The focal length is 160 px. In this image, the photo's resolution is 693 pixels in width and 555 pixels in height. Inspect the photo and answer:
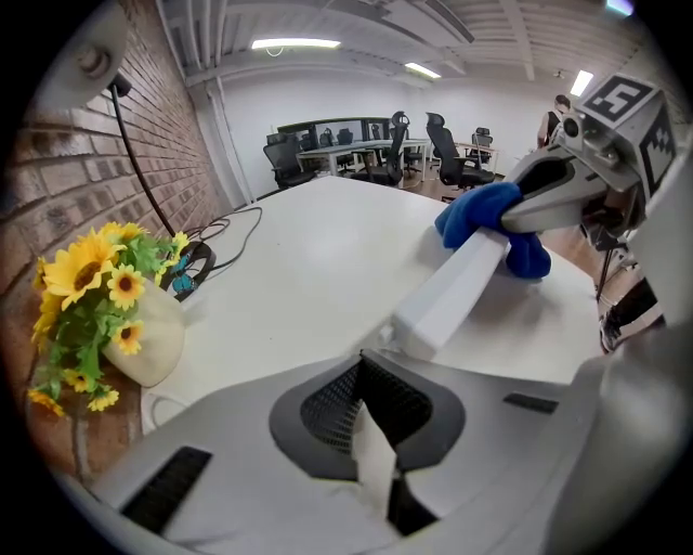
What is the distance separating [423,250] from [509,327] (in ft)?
0.43

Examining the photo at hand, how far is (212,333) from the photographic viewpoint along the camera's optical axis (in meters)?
0.14

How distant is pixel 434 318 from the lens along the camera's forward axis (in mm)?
98

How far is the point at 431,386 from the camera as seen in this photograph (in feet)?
0.20

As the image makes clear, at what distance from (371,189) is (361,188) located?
35 mm

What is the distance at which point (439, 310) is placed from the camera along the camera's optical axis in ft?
0.33

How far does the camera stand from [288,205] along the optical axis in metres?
0.39

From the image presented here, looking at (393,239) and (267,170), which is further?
(267,170)

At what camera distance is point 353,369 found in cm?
9.0

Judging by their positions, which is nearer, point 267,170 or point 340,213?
point 340,213

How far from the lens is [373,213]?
11.74 inches

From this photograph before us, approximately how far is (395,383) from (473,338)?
9.2cm

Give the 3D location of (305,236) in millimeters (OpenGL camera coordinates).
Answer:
(-90, 57, -260)

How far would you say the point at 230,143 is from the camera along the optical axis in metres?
1.92

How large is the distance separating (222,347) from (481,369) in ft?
0.78

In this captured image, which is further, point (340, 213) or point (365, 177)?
point (365, 177)

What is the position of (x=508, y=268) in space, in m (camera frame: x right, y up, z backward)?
(0.189, 0.004, -0.168)

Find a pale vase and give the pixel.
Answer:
(146, 336)
